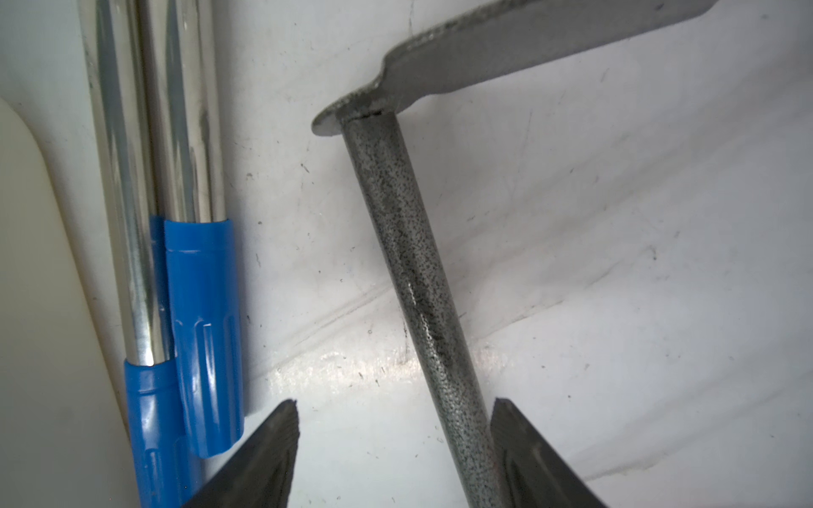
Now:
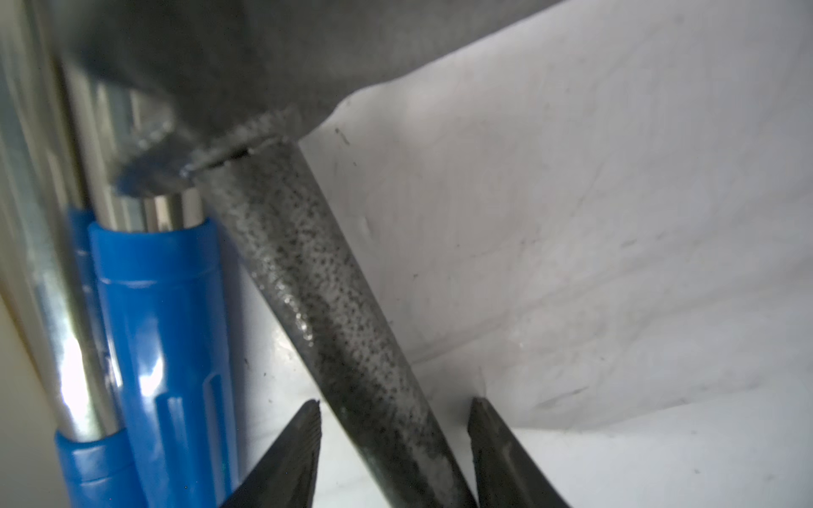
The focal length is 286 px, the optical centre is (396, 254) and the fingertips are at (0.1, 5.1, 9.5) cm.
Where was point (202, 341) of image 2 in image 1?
[223, 291]
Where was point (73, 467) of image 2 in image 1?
[135, 384]
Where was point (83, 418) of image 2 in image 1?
[145, 349]
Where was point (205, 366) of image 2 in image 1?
[225, 309]
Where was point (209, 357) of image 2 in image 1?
[227, 302]
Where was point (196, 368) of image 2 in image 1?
[219, 307]
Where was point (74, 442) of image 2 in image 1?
[137, 365]
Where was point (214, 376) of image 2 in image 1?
[230, 316]
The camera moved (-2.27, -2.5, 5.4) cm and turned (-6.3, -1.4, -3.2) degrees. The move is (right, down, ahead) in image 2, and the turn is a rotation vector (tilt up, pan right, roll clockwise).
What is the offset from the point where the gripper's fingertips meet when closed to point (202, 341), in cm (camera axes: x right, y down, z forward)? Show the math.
In image 1: (223, 291)
Lens distortion: small
Without the rotation = (223, 291) rotated by (6.3, 1.4, 3.2) degrees = (233, 250)
Shift in y = 250 - 341 = -91 px
Pixels from centre = 250 - 254 = -4 px
Depth = (focal length * move down - pixels from centre * move ahead) / shift = (286 * (-2.5) - (-4) * 5.4) / (-91) = (-715 - (-21.6)) / (-91) = -693.4 / (-91) = 7.6 cm
Right of the camera = (x - centre x) * depth / focal length = (202 - 396) * 7.6 / 286 = -5.2 cm
Down from the camera = (y - centre y) * depth / focal length = (341 - 254) * 7.6 / 286 = 2.3 cm
From the fingertips = (right, down, depth) - fingertips = (-5.2, 2.3, 7.6) - (0.1, 5.1, 9.5) = (-5.3, -2.8, -1.9) cm
If I closed now, would that point be between the fingertips? no
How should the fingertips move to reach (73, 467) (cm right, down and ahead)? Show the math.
In image 1: (135, 384)
Lens distortion: small
Without the rotation = (135, 384) rotated by (6.3, 1.4, 3.2) degrees = (152, 332)
Shift in y = 332 - 467 = -135 px
Pixels from centre = 332 - 254 = 78 px
Depth = (focal length * move down - pixels from centre * move ahead) / shift = (286 * (-2.5) - 78 * 5.4) / (-135) = (-715 - 421.2) / (-135) = -1136.2 / (-135) = 8.4 cm
Right of the camera ≈ -9.6 cm
Down from the camera ≈ 5.9 cm
From the fingertips = (right, down, depth) - fingertips = (-9.6, 5.9, 8.4) - (0.1, 5.1, 9.5) = (-9.7, 0.8, -1.1) cm
If I closed now, would that point be between the fingertips? no
